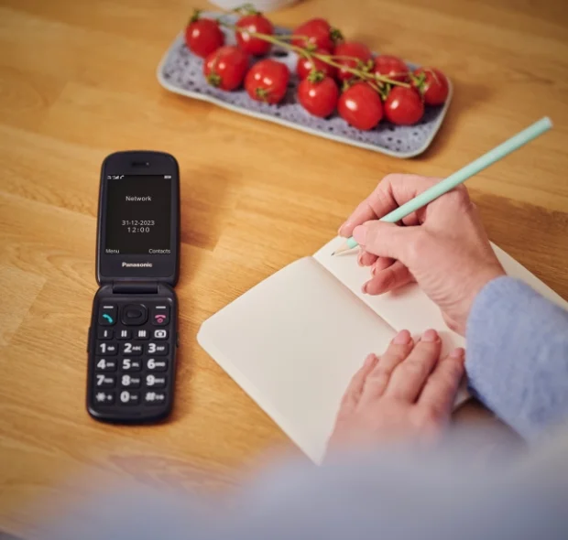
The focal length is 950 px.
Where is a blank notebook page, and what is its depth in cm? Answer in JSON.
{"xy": [297, 347], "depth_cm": 61.3}
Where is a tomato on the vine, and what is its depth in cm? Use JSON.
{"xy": [361, 106], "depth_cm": 70.5}
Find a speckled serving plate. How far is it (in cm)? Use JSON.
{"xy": [291, 112], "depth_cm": 73.3}
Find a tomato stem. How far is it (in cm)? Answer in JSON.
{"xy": [322, 57], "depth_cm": 72.9}
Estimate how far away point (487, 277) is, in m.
0.587
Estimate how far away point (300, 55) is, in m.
0.749
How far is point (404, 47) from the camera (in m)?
0.785
